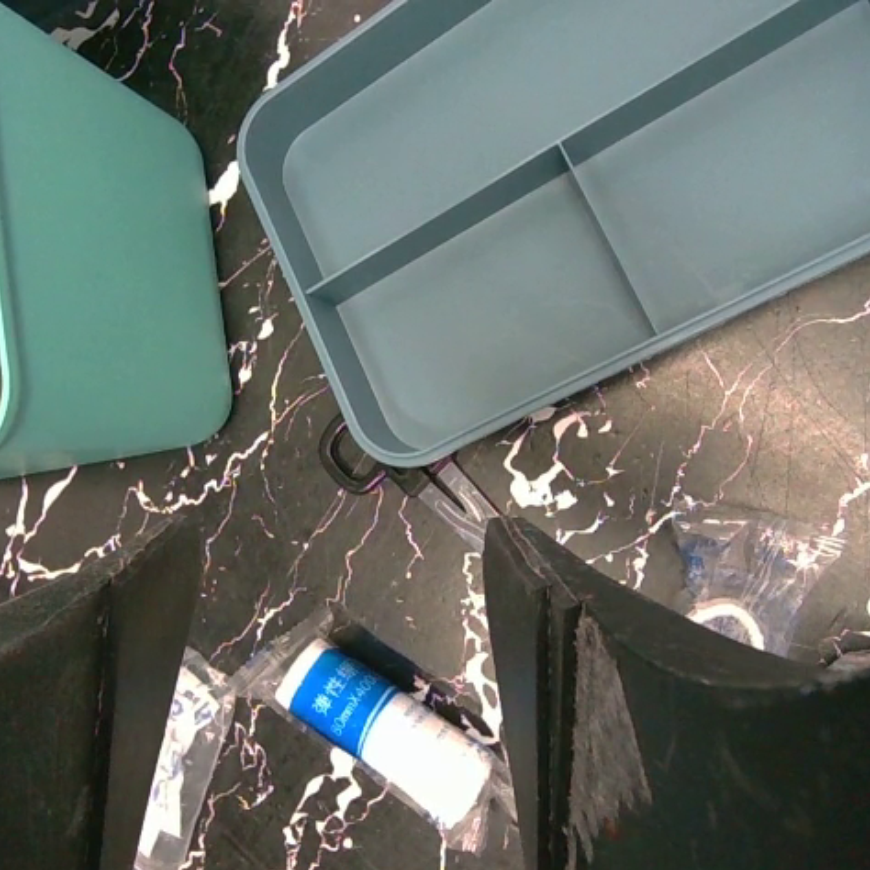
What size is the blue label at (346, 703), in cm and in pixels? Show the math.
Real size ≈ 3.1 cm
Edges: (304, 677), (373, 720)
Size in pixels = √((373 - 304)² + (720 - 677)²) = 81 px
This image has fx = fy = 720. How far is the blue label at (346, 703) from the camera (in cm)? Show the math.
Distance = focal length × real size / size in pixels = 720 × 3.1 / 81 = 27.6 cm
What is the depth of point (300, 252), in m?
0.285
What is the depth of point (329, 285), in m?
0.272
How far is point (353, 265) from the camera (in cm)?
26.7
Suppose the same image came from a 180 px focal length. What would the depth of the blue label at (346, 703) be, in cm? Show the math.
Distance = focal length × real size / size in pixels = 180 × 3.1 / 81 = 6.9 cm
